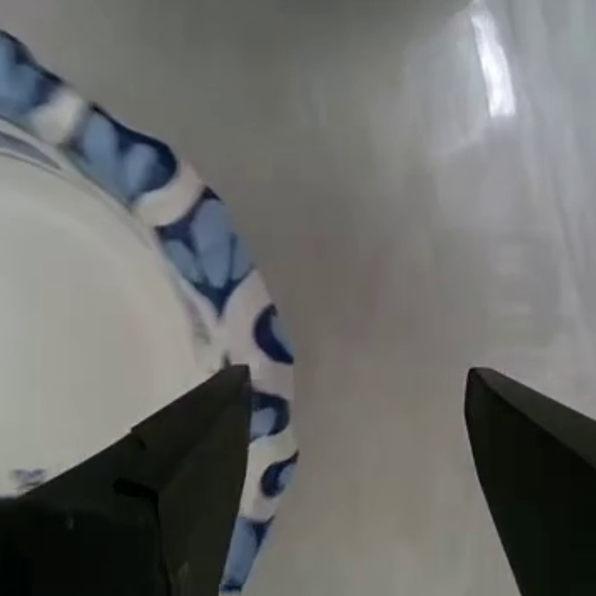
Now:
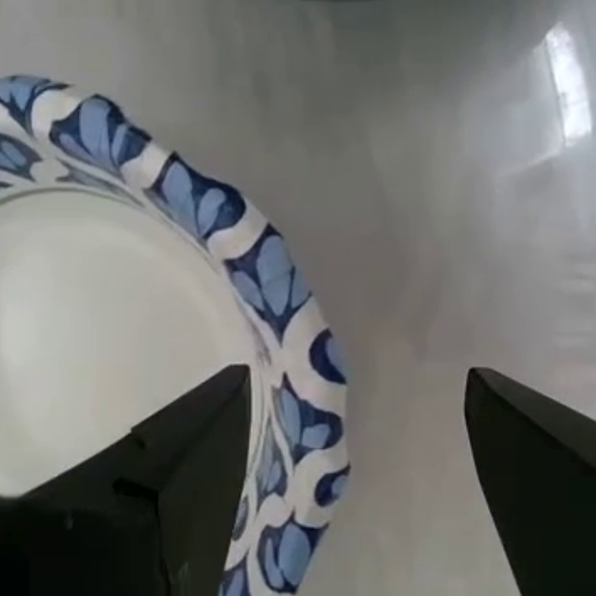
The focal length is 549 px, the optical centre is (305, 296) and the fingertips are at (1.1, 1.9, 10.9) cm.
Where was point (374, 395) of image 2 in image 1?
[317, 376]
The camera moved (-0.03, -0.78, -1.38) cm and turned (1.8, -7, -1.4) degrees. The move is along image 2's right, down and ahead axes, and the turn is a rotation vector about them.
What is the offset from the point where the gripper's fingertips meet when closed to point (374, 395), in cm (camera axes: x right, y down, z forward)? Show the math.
Same point in image 1: (317, 376)
Lens distortion: small
Without the rotation = (317, 376) rotated by (-1.8, 7, 1.4) degrees = (383, 396)
Disparity in x = 383 − 374 = 9 px, too small to triangulate
Depth by eye ≈ 14.4 cm
Right of the camera = (x − centre x) × depth ÷ focal length = (374 − 305) × 14.4 ÷ 549 = 1.8 cm
Down from the camera = (y − centre y) × depth ÷ focal length = (395 − 296) × 14.4 ÷ 549 = 2.6 cm
Offset = (right, down, depth) − fingertips = (1.8, 2.6, 14.4) − (1.1, 1.9, 10.9) = (0.7, 0.7, 3.5) cm
Between the fingers? no
